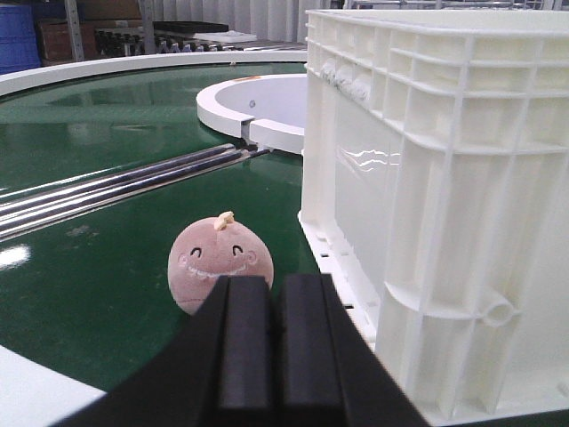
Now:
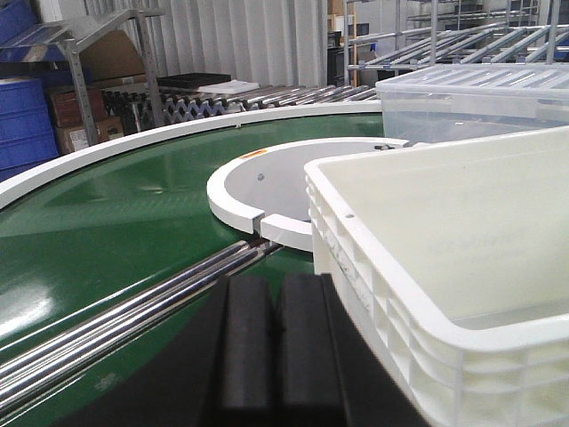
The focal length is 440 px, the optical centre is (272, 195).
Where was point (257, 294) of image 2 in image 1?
on the gripper
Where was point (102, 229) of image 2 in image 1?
[84, 126]
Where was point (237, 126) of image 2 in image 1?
[232, 64]
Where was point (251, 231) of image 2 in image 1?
[239, 135]
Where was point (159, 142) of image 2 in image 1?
[149, 69]
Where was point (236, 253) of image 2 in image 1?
[222, 154]
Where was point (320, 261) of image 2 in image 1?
[311, 114]
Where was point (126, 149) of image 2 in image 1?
[115, 70]
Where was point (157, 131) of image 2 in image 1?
[149, 57]
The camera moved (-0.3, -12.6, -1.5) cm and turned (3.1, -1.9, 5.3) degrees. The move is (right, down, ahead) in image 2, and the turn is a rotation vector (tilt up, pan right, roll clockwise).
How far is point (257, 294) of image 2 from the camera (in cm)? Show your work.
In image 1: it moves with the camera, so can't triangulate
Depth by eye ≈ 10.9 cm
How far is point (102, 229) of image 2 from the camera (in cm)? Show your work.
In image 1: (84, 126)
Lens distortion: small
Corrected for the turn = (84, 126) rotated by (-3.1, 1.9, -5.3) degrees = (98, 168)
Parallax in y = 168 - 229 = -61 px
Pixels from centre = 168 - 195 = -27 px
Depth = (focal length · move down - pixels from centre · move ahead) / parallax = (440 · (-12.6) - (-27) · (-1.5)) / (-61) = (-5544 - 40.5) / (-61) = -5584.5 / (-61) = 91.5 cm
